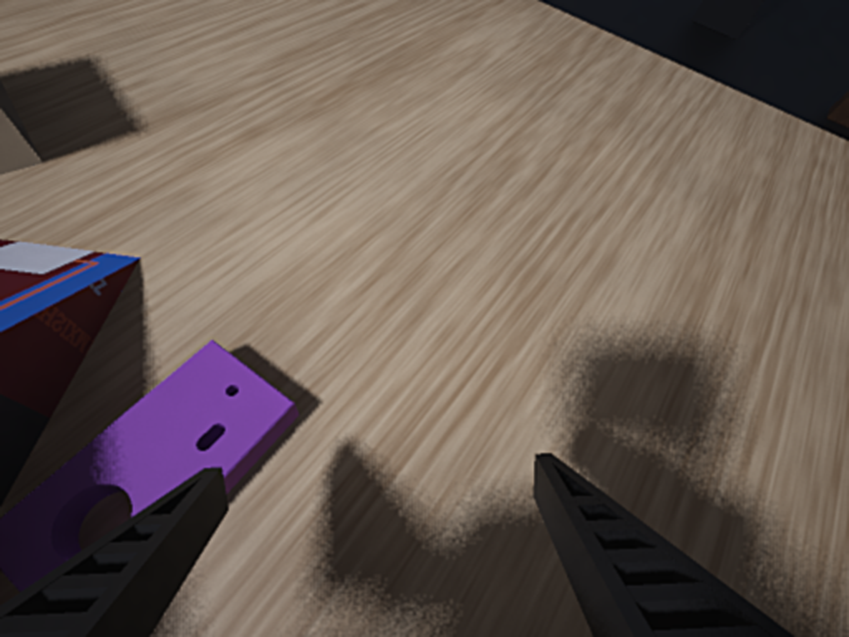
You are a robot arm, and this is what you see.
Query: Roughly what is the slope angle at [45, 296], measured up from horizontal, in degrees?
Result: Approximately 32°.
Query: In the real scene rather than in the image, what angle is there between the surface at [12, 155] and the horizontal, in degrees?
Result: Approximately 90°.
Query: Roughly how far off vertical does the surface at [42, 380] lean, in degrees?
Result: Approximately 0°.
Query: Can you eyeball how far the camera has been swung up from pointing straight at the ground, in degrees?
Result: Approximately 32°.
